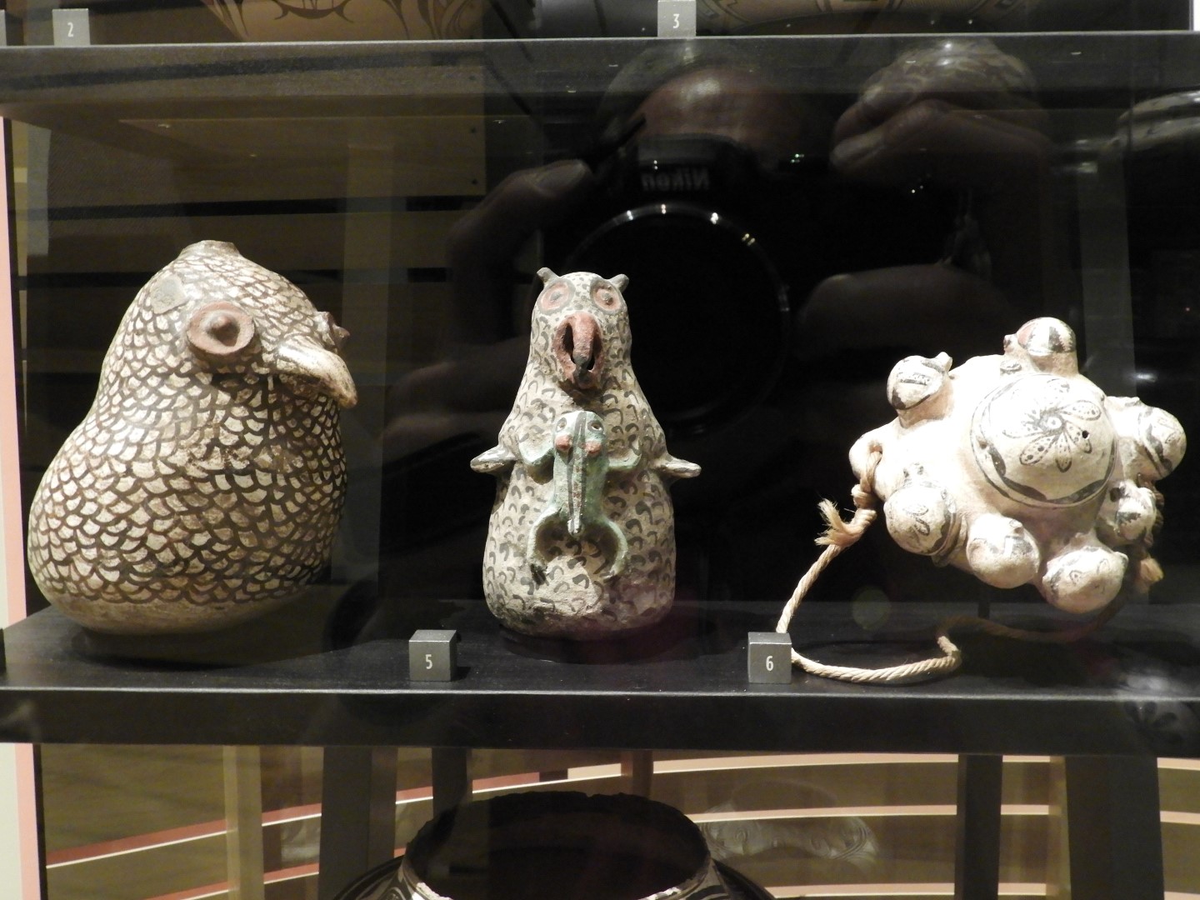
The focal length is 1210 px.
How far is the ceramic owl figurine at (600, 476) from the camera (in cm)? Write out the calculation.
Endpoints: (625, 275), (551, 637)
Real size ≈ 20.0 cm
Size in the image = √((625 − 551)² + (637 − 275)²) = 369 px
Depth = focal length × real size ÷ size in the image = 1210 × 20.0 ÷ 369 = 65.6 cm
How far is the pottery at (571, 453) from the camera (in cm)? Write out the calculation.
Endpoints: (602, 277), (571, 639)
Real size ≈ 19.6 cm
Size in the image = √((602 − 571)² + (639 − 277)²) = 363 px
Depth = focal length × real size ÷ size in the image = 1210 × 19.6 ÷ 363 = 65.3 cm
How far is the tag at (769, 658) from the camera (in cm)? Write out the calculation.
Endpoints: (769, 632), (769, 684)
Real size ≈ 2.6 cm
Size in the image = 684 − 632 = 52 px
Depth = focal length × real size ÷ size in the image = 1210 × 2.6 ÷ 52 = 60.5 cm
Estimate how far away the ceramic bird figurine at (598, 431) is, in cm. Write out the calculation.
Endpoints: (601, 276), (568, 638)
Real size ≈ 19.6 cm
Size in the image = √((601 − 568)² + (638 − 276)²) = 364 px
Depth = focal length × real size ÷ size in the image = 1210 × 19.6 ÷ 364 = 65.2 cm
